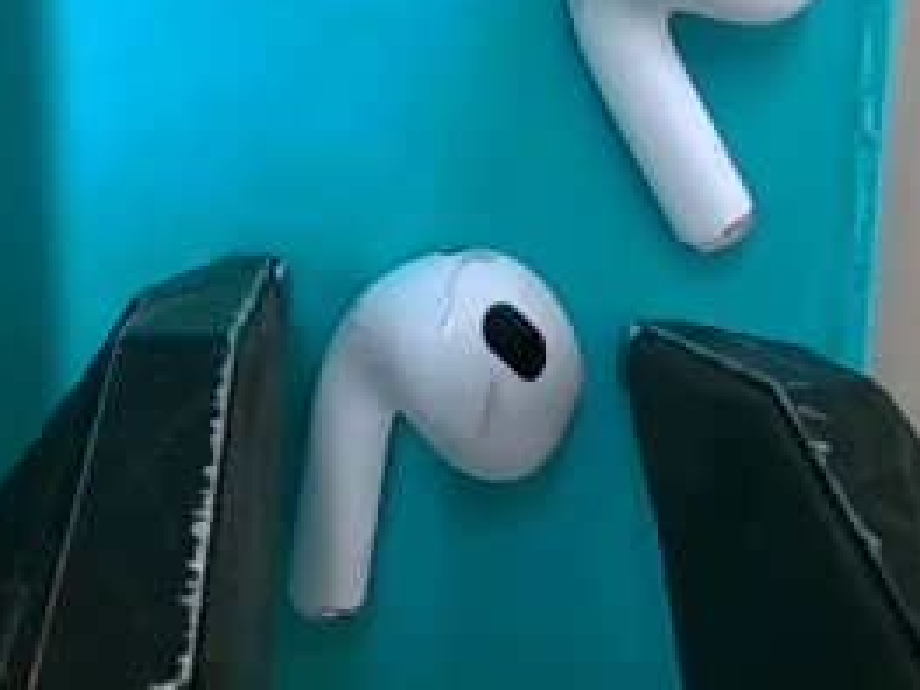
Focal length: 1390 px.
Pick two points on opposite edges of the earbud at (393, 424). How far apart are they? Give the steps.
Actual size: about 2.4 cm
Opposite edges: (302, 497), (554, 297)
Size in pixels = sqrt((554 - 302)^2 + (497 - 297)^2) = 322 px
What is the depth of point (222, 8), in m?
0.104
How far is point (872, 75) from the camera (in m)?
0.102
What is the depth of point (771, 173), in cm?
10.5
